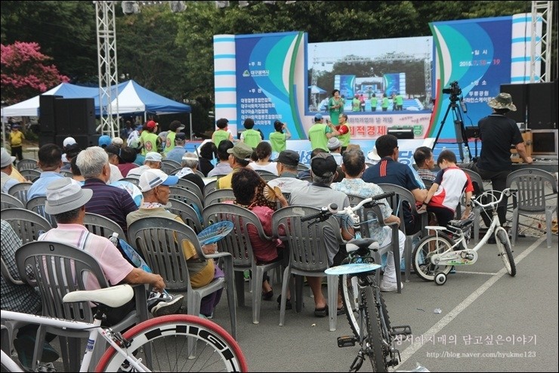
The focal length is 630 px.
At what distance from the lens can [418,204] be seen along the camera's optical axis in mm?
6469

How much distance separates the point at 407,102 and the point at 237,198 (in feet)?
49.5

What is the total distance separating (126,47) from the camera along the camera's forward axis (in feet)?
126

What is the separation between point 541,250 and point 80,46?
33932 mm

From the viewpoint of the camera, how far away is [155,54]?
3897 cm

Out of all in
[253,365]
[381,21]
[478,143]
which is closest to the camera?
[253,365]

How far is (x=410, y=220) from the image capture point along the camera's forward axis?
20.4ft

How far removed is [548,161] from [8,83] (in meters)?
25.0

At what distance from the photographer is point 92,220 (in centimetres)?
439

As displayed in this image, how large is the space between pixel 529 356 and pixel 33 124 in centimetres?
3106

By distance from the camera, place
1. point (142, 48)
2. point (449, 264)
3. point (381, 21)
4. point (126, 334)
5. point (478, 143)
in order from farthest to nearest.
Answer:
point (142, 48)
point (381, 21)
point (478, 143)
point (449, 264)
point (126, 334)

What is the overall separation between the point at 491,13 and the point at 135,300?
23.1 meters

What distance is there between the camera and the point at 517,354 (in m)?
3.90

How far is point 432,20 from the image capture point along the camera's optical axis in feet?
83.3

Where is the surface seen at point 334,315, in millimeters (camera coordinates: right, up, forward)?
(406, -954, 4664)

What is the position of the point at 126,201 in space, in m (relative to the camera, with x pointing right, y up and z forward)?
(-1.14, -0.11, 4.68)

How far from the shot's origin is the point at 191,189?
676 centimetres

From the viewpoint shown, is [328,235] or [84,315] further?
[328,235]

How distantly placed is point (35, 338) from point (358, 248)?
1.85 metres

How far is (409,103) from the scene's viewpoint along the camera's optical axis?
63.2 ft

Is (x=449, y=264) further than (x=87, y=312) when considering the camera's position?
Yes

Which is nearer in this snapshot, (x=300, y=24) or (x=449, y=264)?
(x=449, y=264)

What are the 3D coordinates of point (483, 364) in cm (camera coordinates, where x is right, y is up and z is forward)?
(117, -102, 362)
